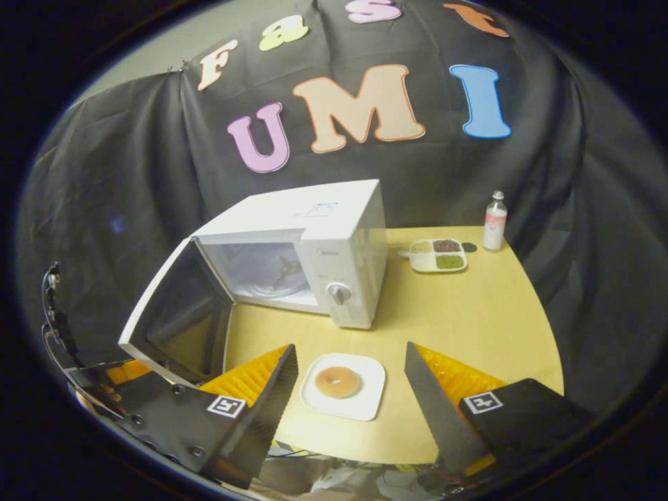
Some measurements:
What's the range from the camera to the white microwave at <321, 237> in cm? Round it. 33 cm
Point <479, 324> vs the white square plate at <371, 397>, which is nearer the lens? The white square plate at <371, 397>
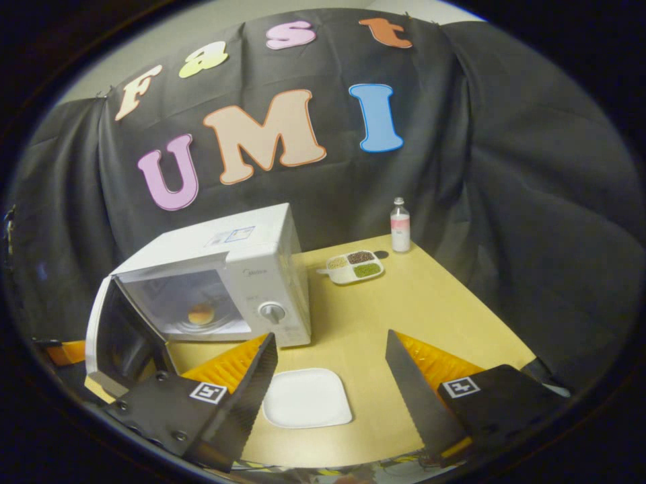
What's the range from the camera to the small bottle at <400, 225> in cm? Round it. 62 cm
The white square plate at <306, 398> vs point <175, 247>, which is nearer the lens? The white square plate at <306, 398>
